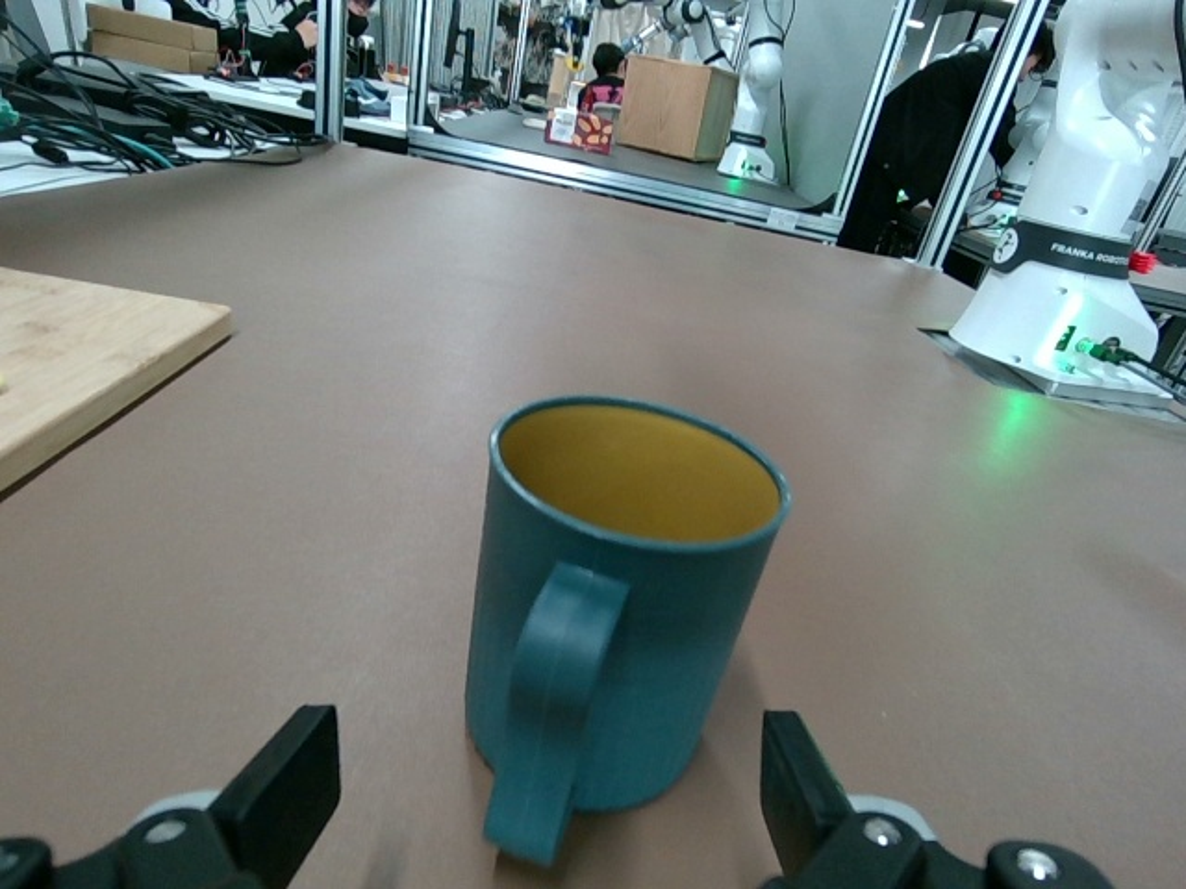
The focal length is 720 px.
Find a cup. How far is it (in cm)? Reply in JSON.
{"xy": [636, 517], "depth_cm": 23.0}
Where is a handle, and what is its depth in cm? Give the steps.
Pixel: (575, 615)
Edge pixels: (509, 702), (584, 722)
Span in the image = √((584 − 509)² + (722 − 702)²) = 78 px
Physical span ≈ 1.6 cm
Distance from the camera = focal length × physical span ÷ span in the image = 720 × 1.6 ÷ 78 = 14.8 cm
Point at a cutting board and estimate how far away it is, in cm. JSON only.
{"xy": [84, 347], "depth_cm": 35.7}
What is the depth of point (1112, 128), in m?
0.663
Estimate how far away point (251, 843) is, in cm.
11.4
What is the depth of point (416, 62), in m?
1.752
